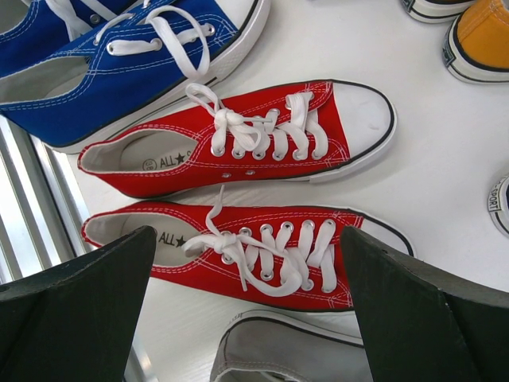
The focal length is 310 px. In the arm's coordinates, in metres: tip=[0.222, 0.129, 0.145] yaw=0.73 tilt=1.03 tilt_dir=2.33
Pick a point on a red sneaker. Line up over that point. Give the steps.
Red sneaker: pixel (319, 130)
Going straight down, the gripper lands at: (251, 238)
Offset right in the image ≈ 0.051 m
Offset up in the image ≈ 0.083 m
Image right, in the arm's axes = (cos(yaw), sin(yaw)) = (cos(0.73), sin(0.73)) = (0.745, 0.667)
Image up, in the arm's axes = (-sin(yaw), cos(yaw)) = (-0.667, 0.745)
Move = offset right × image right + offset up × image up = 0.051 × (0.745, 0.667) + 0.083 × (-0.667, 0.745) = (-0.017, 0.096) m
New position = tip + move = (0.222, 0.129) + (-0.017, 0.096) = (0.205, 0.225) m
Length of the move = √((-0.017)² + 0.096²) = 0.097 m
Lined up already (within 0.02 m)? 0.097 ≥ 0.02, so no
